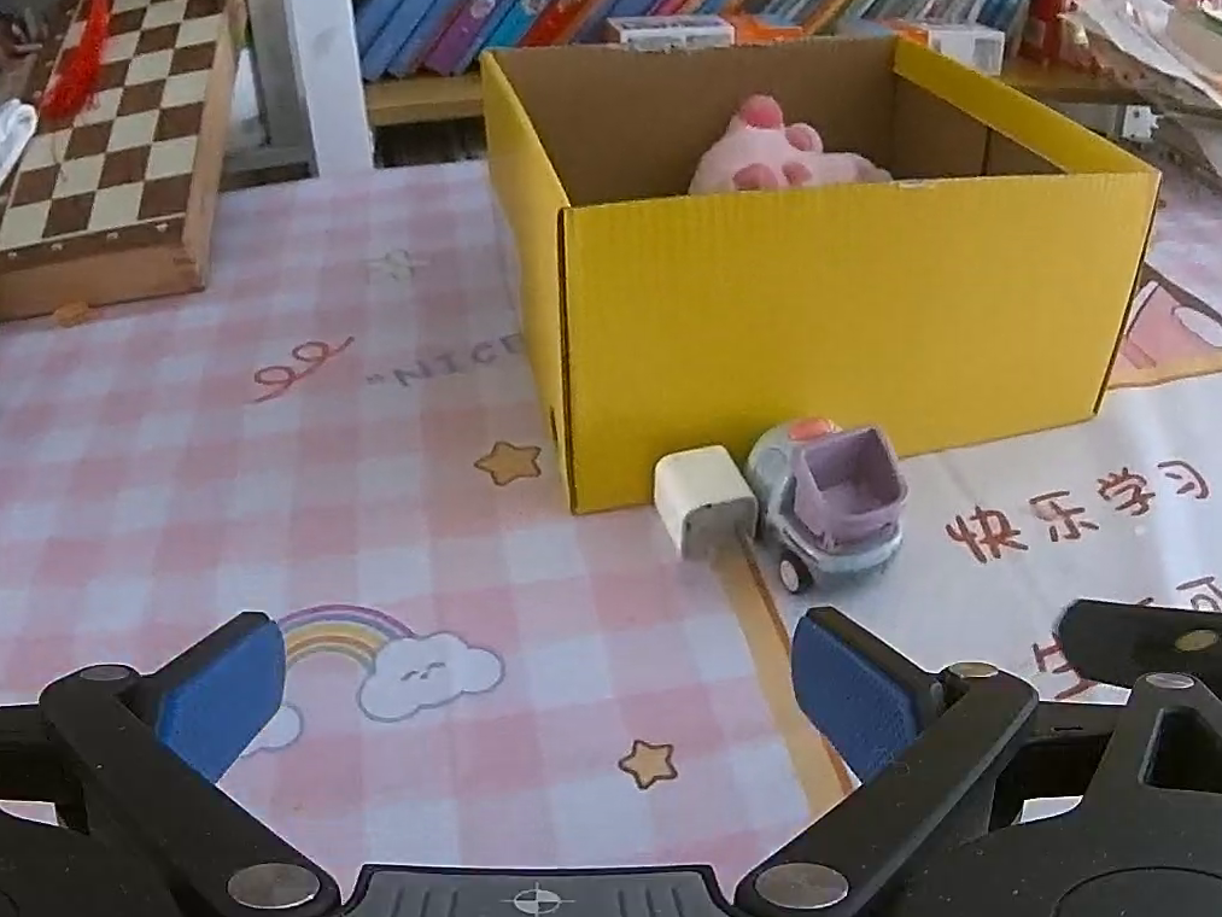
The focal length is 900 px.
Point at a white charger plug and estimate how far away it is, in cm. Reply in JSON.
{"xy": [705, 504], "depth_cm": 28.8}
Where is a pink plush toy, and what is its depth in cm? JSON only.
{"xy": [781, 152], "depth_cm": 42.2}
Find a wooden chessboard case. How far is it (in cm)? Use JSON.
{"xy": [117, 152], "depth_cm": 48.0}
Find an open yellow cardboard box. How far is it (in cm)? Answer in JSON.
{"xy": [841, 309], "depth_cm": 28.7}
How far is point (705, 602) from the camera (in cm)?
28.4
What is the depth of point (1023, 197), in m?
0.272
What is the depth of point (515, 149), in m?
0.345
